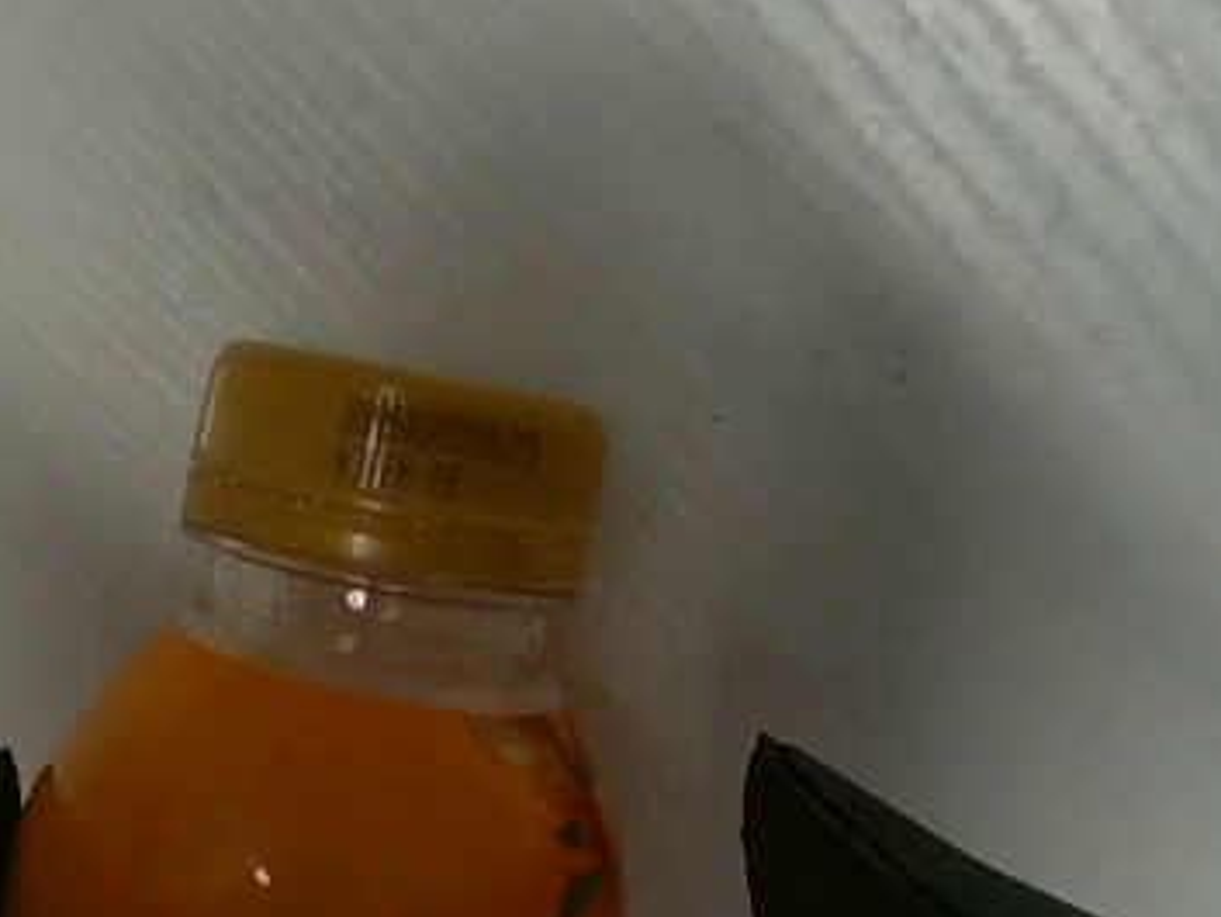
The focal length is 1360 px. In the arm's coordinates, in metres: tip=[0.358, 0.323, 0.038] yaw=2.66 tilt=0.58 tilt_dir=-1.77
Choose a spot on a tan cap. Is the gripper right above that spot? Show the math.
Tan cap: at (396, 475)
Going straight down, the gripper lands at: (379, 770)
Gap right in the image ~ 0.006 m
Gap up in the image ~ 0.038 m
Image right, in the arm's axes = (cos(yaw), sin(yaw)) = (cos(2.66), sin(2.66)) = (-0.886, 0.463)
Image up, in the arm's axes = (-sin(yaw), cos(yaw)) = (-0.463, -0.886)
Move = gap right * image right + gap up * image up = 0.006 * (-0.886, 0.463) + 0.038 * (-0.463, -0.886) = (-0.023, -0.031) m
New position = tip + move = (0.358, 0.323) + (-0.023, -0.031) = (0.335, 0.292) m
Length of the move = sqrt((-0.023)**2 + (-0.031)**2) = 0.039 m
Lined up (within 0.02 m)? 0.039 >= 0.02, so no
